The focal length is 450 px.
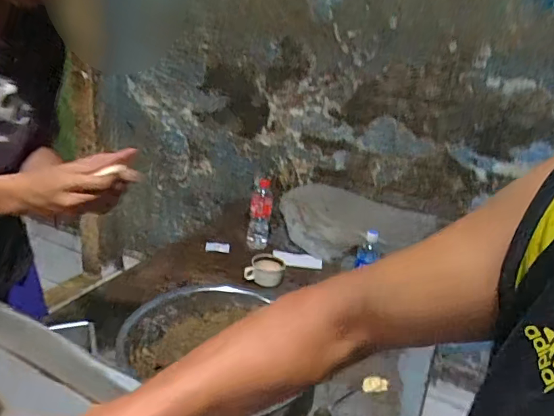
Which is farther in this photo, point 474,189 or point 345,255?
point 474,189

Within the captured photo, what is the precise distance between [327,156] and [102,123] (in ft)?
4.264

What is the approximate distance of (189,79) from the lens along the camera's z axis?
2.109m

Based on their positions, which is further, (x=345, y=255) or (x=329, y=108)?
(x=329, y=108)

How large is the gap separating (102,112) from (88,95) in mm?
133

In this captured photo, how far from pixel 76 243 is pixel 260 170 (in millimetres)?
1336

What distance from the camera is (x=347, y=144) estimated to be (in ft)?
6.322

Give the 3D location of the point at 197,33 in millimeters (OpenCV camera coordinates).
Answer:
(-329, -715, 1842)

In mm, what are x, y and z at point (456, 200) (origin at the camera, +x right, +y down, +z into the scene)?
(656, -28, 1634)

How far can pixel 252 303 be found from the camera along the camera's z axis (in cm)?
97.6

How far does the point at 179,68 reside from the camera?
6.939 ft

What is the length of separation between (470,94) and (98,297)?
132.2 centimetres

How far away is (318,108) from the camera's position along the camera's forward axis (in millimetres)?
1847

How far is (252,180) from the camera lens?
2159mm

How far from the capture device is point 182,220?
2.420 metres

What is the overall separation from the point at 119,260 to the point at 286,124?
4.379ft

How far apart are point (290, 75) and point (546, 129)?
3.100 feet

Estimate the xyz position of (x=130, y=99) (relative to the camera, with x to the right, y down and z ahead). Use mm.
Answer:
(-786, -581, 2405)

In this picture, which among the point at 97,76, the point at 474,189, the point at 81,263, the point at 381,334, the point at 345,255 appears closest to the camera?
the point at 381,334

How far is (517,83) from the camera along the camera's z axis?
146.9 centimetres

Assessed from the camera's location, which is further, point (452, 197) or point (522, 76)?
point (452, 197)

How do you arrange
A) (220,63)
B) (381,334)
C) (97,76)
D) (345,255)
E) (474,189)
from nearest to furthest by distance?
(381,334)
(345,255)
(474,189)
(220,63)
(97,76)

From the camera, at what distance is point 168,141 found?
2.260m
